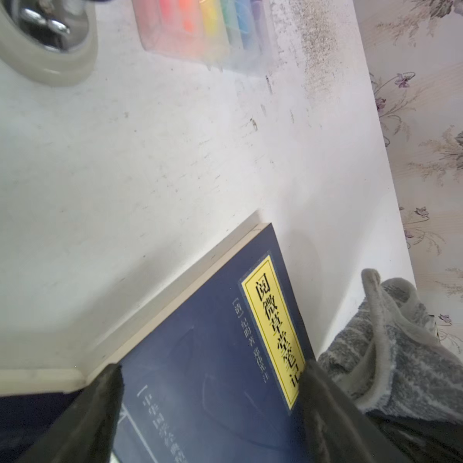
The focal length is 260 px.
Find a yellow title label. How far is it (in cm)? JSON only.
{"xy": [261, 286], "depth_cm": 16.1}
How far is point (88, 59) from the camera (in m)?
0.099
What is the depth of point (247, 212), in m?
0.168
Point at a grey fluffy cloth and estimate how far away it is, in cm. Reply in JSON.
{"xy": [387, 362], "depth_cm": 15.5}
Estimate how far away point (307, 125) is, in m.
0.231
